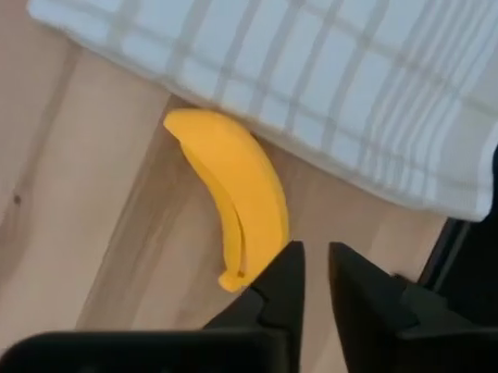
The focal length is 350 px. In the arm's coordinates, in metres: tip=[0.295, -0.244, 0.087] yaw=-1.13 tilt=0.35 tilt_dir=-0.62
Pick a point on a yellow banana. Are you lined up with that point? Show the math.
Yellow banana: at (238, 196)
Spot straight below the gripper: (268, 216)
Gap right in the image ≈ -0.014 m
Gap up in the image ≈ 0.011 m
Image right, in the arm's axes = (cos(yaw), sin(yaw)) = (cos(-1.13), sin(-1.13)) = (0.427, -0.904)
Image up, in the arm's axes = (-sin(yaw), cos(yaw)) = (0.904, 0.427)
Move = gap right × image right + gap up × image up = -0.014 × (0.427, -0.904) + 0.011 × (0.904, 0.427) = (0.004, 0.017) m
Target = tip + move = (0.295, -0.244) + (0.004, 0.017) = (0.299, -0.227) m
Distance to move = √(0.004² + 0.017²) = 0.017 m
Lined up (within 0.02 m)? 0.017 < 0.02, so yes
